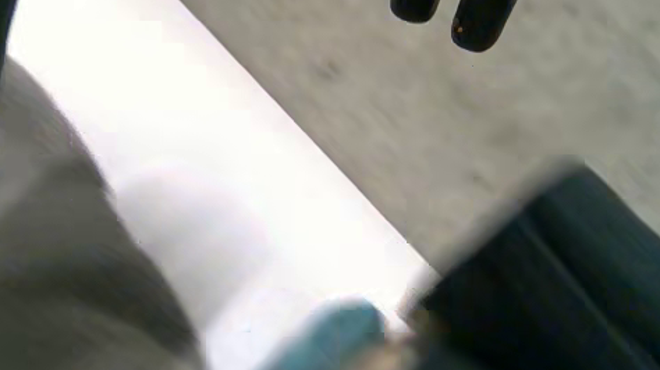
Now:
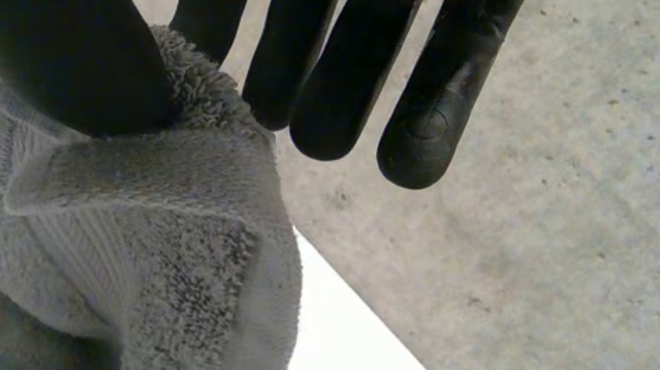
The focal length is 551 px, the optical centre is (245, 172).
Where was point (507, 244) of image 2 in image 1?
[517, 113]
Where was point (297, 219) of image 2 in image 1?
[280, 95]
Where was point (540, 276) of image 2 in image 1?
[552, 148]
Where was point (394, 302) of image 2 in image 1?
[388, 184]
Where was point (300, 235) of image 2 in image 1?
[283, 113]
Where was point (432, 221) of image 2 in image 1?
[432, 92]
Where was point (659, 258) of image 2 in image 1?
out of view
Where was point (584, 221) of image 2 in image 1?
[605, 84]
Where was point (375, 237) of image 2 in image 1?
[368, 111]
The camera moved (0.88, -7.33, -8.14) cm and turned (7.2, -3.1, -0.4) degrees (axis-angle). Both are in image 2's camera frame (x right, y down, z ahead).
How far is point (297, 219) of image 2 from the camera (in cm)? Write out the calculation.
In image 1: (280, 95)
Lens distortion: small
Corrected for the turn = (280, 95) rotated by (-7.2, 3.1, 0.4) degrees = (310, 165)
Shift in y = 165 - 219 = -54 px
Pixels from centre = 165 - 172 = -7 px
Depth = (focal length * move down - pixels from centre * move ahead) / shift = (551 * (-7.33) - (-7) * (-8.14)) / (-54) = (-4038.83 - 56.98) / (-54) = -4095.81 / (-54) = 75.8 cm
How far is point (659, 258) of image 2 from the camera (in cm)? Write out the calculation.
In image 1: out of view, so can't triangulate
Estimated depth ~ 58.0 cm
